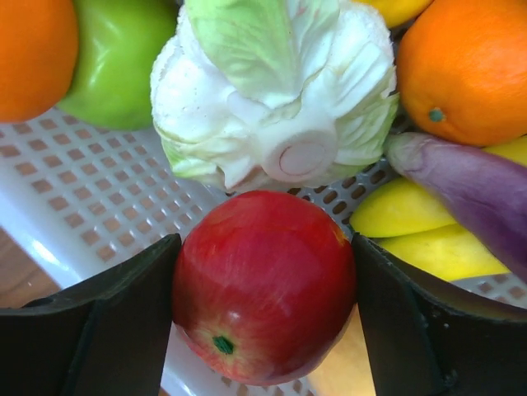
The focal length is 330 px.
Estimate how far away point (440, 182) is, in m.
0.149
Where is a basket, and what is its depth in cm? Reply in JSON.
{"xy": [74, 206], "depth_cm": 14.6}
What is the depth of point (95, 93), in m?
0.145
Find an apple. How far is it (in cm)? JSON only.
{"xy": [263, 305], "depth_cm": 9.9}
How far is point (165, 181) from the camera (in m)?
0.200
